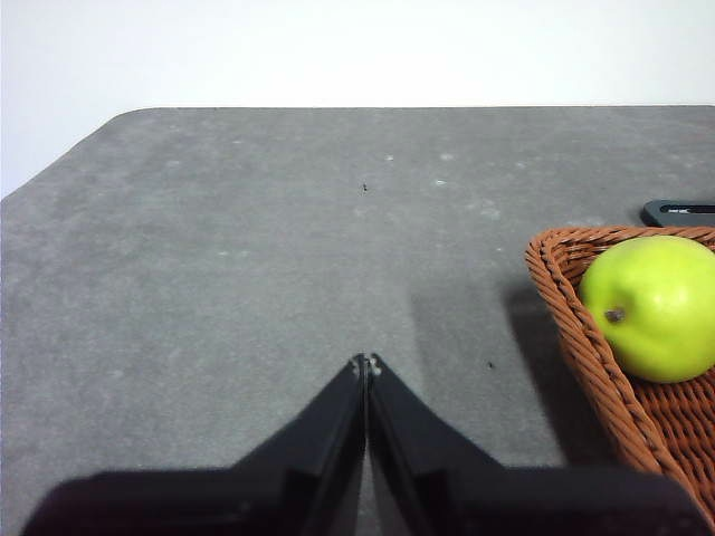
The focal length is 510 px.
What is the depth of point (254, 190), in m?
0.496
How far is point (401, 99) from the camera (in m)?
0.727
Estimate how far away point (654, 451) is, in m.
0.176
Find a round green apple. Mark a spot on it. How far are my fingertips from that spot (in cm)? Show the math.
Where the fingertips would meet: at (365, 371), depth: about 13.3 cm
Round green apple: at (646, 290), depth: about 23.2 cm
Forward = object depth - fingertip depth = 23.2 - 13.3 = 9.9 cm
Right of the fingertips: about 12.7 cm
Down from the fingertips: about -1.7 cm
Total distance = sqrt(forward^2 + right^2 + down^2) = sqrt(9.9^2 + 12.7^2 + (-1.7)^2) = 16.2 cm
